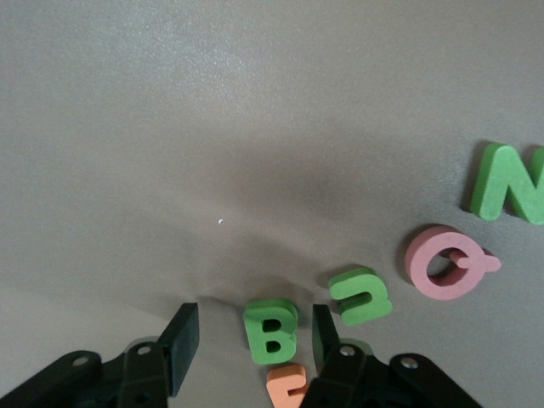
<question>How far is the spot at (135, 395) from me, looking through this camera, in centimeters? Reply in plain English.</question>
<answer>The camera is separated from the spot at (135, 395) by 8.5 cm.</answer>
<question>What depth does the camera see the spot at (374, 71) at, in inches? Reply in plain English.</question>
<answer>The depth of the spot at (374, 71) is 5.2 in.</answer>
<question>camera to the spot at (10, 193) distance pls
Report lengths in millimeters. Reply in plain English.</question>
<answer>The camera is separated from the spot at (10, 193) by 152 mm.</answer>
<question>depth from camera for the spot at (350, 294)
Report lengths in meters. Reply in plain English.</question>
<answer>In this image, the depth of the spot at (350, 294) is roughly 0.150 m.</answer>
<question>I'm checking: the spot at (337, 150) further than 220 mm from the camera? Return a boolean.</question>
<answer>False</answer>
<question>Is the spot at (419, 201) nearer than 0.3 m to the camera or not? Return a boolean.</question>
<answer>True</answer>
